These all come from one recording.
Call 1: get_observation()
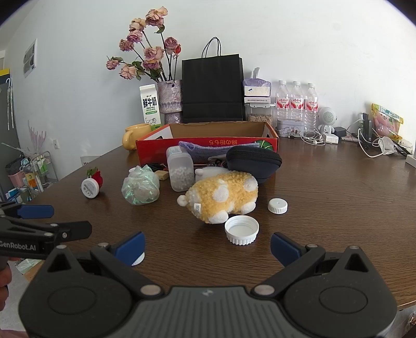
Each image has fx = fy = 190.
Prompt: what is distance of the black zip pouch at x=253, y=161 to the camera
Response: 23.1cm.

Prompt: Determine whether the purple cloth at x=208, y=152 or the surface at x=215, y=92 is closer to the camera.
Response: The purple cloth at x=208, y=152.

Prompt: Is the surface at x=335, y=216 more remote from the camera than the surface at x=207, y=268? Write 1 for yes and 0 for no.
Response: 1

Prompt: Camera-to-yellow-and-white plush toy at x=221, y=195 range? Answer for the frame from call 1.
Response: 22.0cm.

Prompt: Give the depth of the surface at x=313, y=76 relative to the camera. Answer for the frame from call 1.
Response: 63.6cm.

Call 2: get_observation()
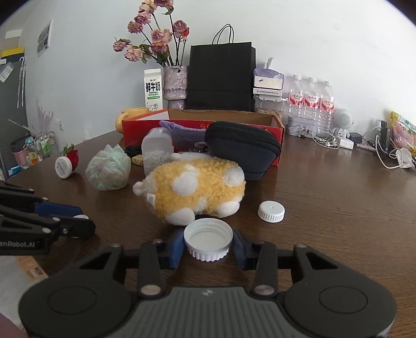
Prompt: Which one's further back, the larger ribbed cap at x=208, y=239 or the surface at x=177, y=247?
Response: The larger ribbed cap at x=208, y=239.

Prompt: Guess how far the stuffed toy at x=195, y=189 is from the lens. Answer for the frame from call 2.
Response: 16.0cm.

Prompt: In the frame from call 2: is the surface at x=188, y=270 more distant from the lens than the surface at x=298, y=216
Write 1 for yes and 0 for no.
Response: 0

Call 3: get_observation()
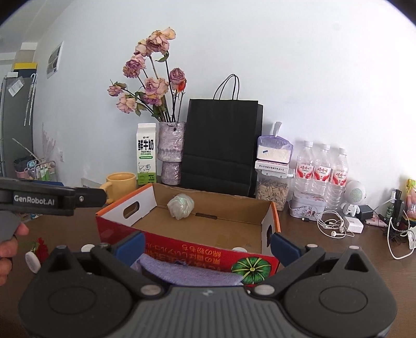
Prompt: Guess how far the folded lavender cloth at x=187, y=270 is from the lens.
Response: 26.0cm.

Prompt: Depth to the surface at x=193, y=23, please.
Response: 61.7cm.

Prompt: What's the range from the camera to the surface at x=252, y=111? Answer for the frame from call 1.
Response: 69.6cm.

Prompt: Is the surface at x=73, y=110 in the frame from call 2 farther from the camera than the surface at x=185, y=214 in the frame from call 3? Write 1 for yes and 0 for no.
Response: 1

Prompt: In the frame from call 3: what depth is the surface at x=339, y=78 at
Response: 47.0cm.

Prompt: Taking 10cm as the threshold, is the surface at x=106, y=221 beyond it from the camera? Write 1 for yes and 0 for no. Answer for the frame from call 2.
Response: 1

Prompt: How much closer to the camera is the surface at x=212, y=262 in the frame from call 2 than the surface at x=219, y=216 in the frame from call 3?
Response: 35.0cm.

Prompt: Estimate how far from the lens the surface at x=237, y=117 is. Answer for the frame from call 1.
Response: 71.8cm.

